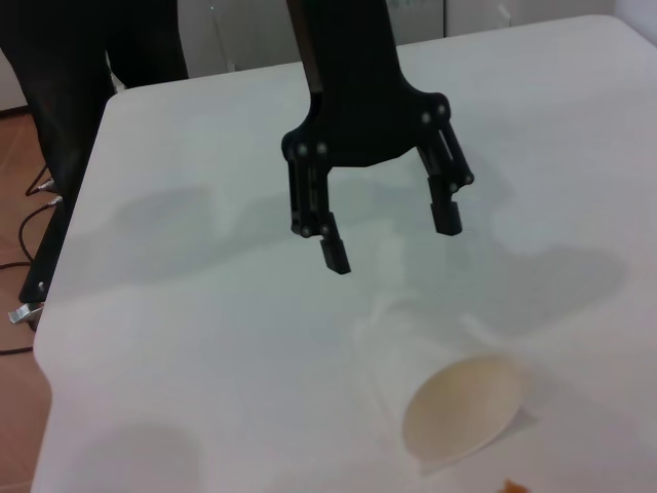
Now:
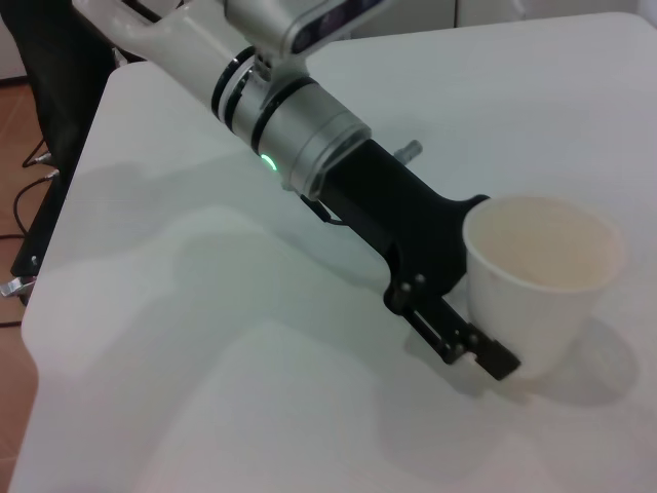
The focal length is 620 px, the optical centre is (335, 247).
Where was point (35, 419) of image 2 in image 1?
[51, 433]
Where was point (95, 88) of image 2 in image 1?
[95, 115]
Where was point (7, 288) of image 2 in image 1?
[16, 315]
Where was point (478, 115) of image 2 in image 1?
[465, 123]
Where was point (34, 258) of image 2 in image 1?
[41, 284]
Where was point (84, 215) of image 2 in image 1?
[89, 237]
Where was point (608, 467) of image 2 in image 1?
[598, 453]
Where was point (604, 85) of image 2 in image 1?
[585, 88]
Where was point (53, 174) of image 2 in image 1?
[57, 200]
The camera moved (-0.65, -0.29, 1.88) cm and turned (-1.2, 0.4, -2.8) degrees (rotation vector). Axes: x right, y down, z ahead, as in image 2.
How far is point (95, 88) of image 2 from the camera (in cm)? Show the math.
Match in image 1: (95, 115)
Lens distortion: small
Corrected for the turn = (95, 115) rotated by (1.2, -0.4, 2.8) degrees = (96, 89)
Parallax in x = 96 - 95 = 1 px, too small to triangulate
Estimated depth: about 149.2 cm
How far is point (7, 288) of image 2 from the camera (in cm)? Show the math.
Match in image 1: (16, 315)
Lens distortion: small
Corrected for the turn = (16, 315) rotated by (1.2, -0.4, 2.8) degrees = (8, 286)
Parallax in y = 286 - 288 = -2 px, too small to triangulate
Estimated depth: about 152.4 cm
